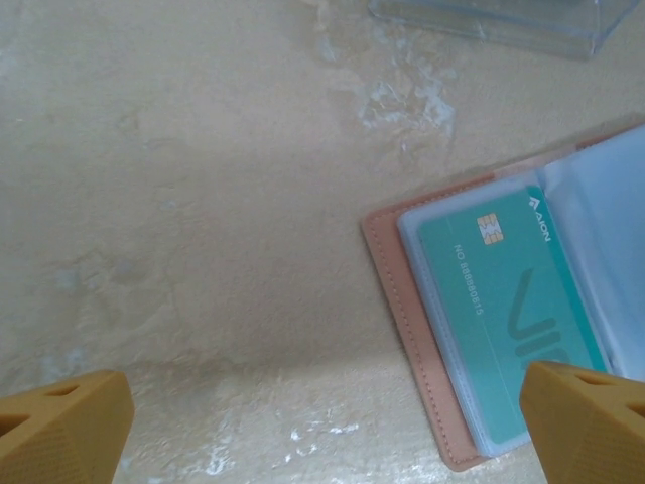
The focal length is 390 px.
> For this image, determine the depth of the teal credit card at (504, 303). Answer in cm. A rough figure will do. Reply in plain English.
The depth of the teal credit card at (504, 303) is 15 cm.
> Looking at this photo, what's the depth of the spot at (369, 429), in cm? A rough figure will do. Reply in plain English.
The spot at (369, 429) has a depth from the camera of 15 cm.
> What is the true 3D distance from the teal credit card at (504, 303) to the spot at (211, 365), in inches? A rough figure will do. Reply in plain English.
In the real scene, the teal credit card at (504, 303) and the spot at (211, 365) are separated by 4 in, point to point.
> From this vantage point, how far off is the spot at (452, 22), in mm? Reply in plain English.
Measured from the camera, the spot at (452, 22) is 171 mm away.
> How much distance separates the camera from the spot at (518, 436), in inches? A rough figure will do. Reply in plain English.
Seen from the camera, the spot at (518, 436) lies at a depth of 6 in.
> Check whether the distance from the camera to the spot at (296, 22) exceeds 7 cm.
yes
